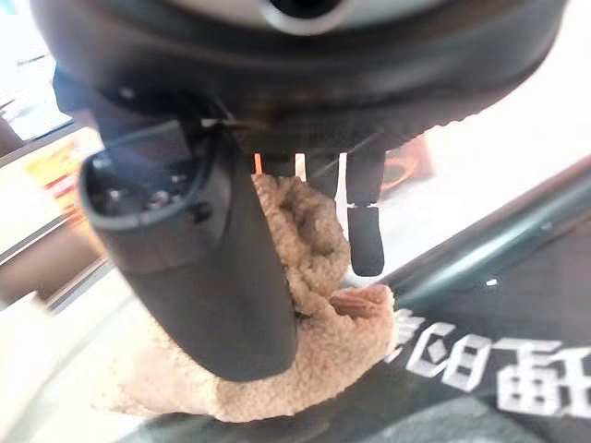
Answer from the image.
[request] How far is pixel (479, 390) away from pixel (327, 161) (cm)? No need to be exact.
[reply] 10 centimetres
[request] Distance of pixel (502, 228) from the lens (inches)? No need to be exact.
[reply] 5 inches
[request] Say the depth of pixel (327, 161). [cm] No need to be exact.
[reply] 11 centimetres
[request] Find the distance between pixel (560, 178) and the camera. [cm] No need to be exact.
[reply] 14 centimetres
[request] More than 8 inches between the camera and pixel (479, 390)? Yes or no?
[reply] no
